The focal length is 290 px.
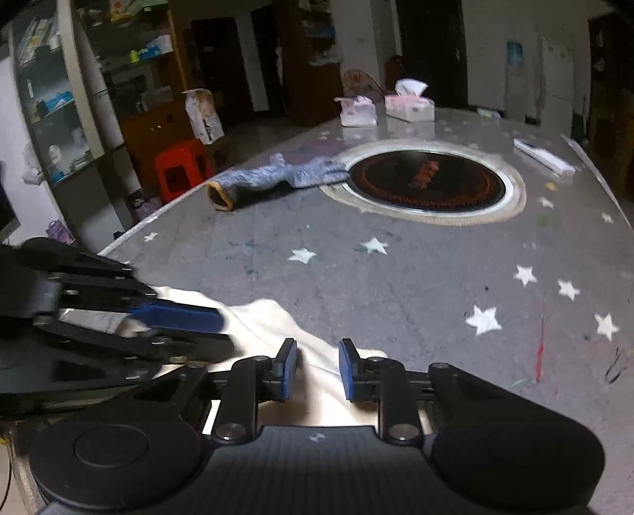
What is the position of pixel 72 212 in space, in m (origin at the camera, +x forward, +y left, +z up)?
(1.255, 1.434, 0.361)

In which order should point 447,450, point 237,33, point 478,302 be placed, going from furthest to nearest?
point 237,33 → point 478,302 → point 447,450

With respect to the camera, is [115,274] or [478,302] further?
[478,302]

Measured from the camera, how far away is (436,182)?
0.364 m

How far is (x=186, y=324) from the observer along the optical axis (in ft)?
0.519

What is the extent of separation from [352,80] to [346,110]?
3608 millimetres

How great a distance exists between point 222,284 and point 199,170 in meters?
1.863

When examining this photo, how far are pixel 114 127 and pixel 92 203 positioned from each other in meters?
0.494

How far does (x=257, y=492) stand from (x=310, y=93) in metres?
3.993

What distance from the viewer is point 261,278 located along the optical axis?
25.4 centimetres

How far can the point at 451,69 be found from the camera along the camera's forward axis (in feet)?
10.748

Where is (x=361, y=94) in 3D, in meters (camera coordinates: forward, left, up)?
(3.405, -0.602, 2.416)

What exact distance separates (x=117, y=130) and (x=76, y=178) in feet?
1.320

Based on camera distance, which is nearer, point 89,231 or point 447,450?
point 447,450

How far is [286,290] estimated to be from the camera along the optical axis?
0.779 feet

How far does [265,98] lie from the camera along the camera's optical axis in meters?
4.039

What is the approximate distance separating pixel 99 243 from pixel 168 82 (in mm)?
1376

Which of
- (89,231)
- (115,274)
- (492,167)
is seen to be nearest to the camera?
(115,274)

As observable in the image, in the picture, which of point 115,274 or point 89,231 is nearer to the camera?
point 115,274

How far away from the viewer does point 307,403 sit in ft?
0.449

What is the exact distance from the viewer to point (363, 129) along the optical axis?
610 mm

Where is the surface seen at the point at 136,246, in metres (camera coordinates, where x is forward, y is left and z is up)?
(0.344, 0.244, 0.037)

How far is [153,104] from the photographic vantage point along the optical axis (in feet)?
5.657
